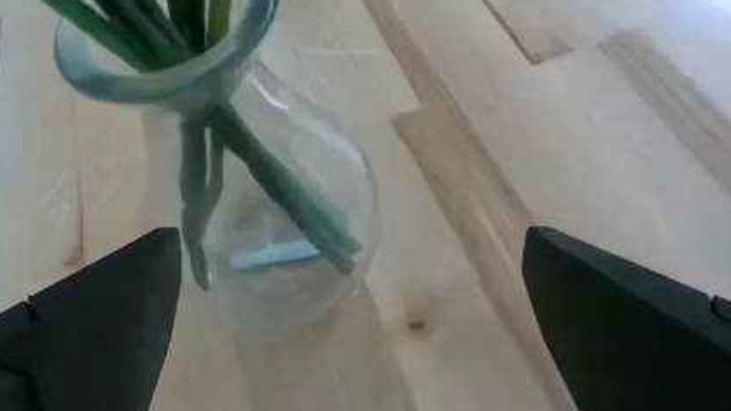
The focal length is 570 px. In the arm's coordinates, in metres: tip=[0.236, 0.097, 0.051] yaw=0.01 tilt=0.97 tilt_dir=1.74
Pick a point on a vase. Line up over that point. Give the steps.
Vase: pixel (275, 280)
Going straight down, the gripper lands at: (404, 350)
Error right in the picture ~ -0.040 m
Error up in the picture ~ 0.024 m
Picture right, in the arm's axes = (cos(yaw), sin(yaw)) = (cos(0.01), sin(0.01)) = (1.000, 0.010)
Picture up, in the arm's axes = (-sin(yaw), cos(yaw)) = (-0.010, 1.000)
Move = error right * picture right + error up * picture up = -0.040 * (1.000, 0.010) + 0.024 * (-0.010, 1.000) = (-0.040, 0.024) m
Goal = tip + move = (0.236, 0.097) + (-0.040, 0.024) = (0.196, 0.121) m
Distance to move = sqrt((-0.040)**2 + 0.024**2) = 0.047 m
Lined up to begin with (within 0.02 m)? 0.047 >= 0.02, so no
